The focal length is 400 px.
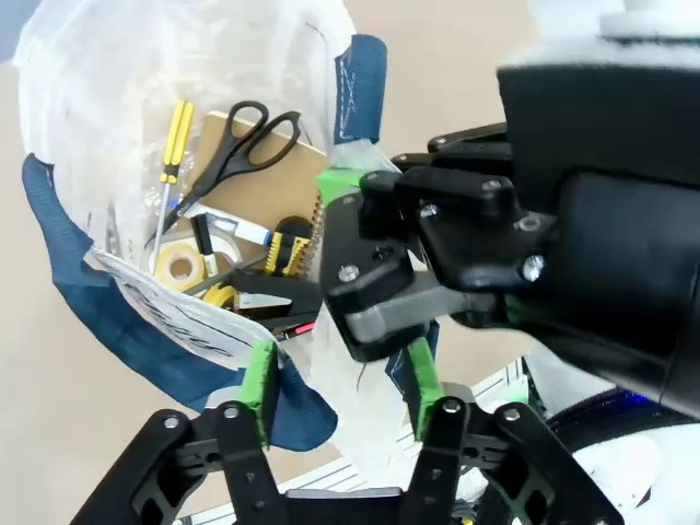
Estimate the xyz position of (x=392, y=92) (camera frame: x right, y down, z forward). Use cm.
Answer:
(5.2, -21.4, 45.0)

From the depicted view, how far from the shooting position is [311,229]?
0.42 m

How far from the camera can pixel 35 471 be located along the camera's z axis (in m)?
0.34

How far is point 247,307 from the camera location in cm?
39.5

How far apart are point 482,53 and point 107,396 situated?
2.175ft

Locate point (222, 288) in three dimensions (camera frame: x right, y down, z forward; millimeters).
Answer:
(-132, 21, 397)

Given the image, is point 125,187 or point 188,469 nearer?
point 188,469

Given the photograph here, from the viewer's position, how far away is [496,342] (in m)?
0.57

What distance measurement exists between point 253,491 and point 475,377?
54.4 centimetres

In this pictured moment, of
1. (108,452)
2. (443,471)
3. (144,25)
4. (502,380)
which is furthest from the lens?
(502,380)

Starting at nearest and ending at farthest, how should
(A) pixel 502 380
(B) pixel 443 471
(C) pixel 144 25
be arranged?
(B) pixel 443 471, (C) pixel 144 25, (A) pixel 502 380

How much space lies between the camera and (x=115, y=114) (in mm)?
332

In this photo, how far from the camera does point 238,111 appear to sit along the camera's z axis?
1.267ft

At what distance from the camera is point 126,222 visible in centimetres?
35.7

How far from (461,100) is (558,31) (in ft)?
1.00

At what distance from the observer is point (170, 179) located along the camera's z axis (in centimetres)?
36.6

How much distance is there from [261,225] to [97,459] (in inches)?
13.97

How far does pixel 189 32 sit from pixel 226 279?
27.0 cm

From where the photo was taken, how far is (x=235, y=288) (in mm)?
390

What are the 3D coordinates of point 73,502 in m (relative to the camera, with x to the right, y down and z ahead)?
(-0.364, 0.310, 0.362)

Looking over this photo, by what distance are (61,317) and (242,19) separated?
0.38 meters

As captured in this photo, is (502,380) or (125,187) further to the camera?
(502,380)
